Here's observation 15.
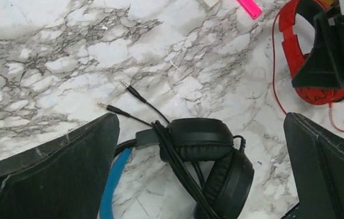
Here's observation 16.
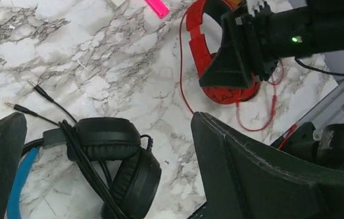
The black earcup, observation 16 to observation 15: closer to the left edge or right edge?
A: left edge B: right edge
B: right edge
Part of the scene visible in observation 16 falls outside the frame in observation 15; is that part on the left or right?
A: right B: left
A: right
